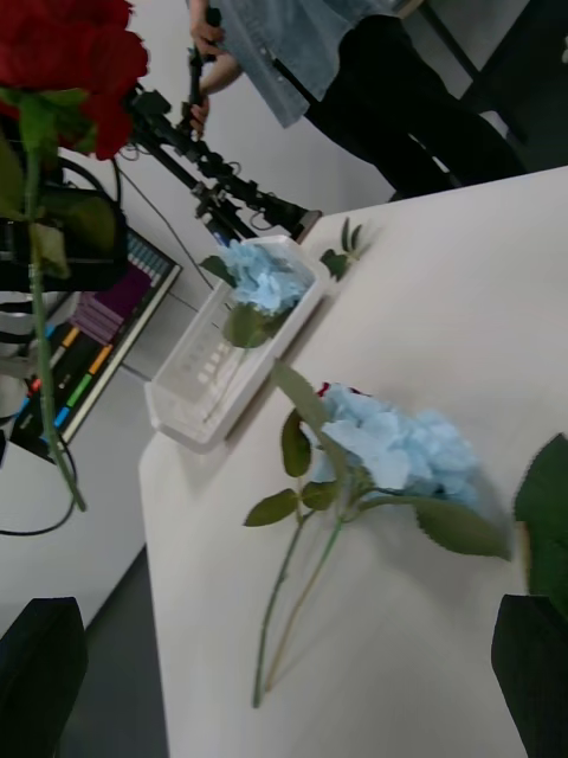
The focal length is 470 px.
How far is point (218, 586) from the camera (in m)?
0.560
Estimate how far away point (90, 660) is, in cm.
258.3
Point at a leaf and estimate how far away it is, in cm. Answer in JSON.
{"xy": [272, 509], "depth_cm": 46.4}
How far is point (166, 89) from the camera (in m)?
2.077
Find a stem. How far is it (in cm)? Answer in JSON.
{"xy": [322, 561], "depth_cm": 42.2}
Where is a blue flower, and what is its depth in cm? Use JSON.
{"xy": [257, 277], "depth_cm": 81.2}
